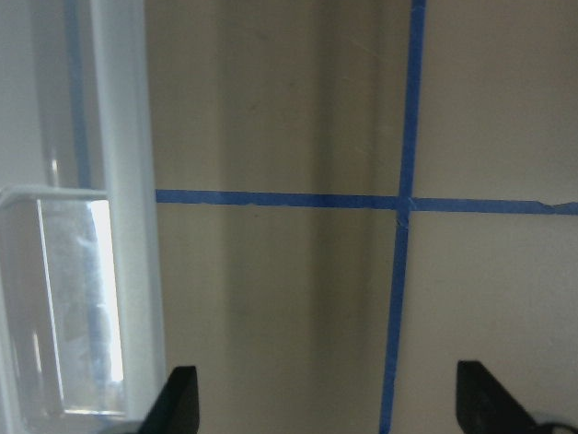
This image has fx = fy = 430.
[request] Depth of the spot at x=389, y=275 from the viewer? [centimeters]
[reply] 33.5
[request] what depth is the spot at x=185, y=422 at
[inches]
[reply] 5.1
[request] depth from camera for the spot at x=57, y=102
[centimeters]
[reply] 30.7
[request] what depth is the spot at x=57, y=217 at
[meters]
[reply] 0.324
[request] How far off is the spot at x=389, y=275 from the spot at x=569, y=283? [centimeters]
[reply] 14.3
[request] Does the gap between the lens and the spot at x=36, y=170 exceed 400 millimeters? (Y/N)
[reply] N
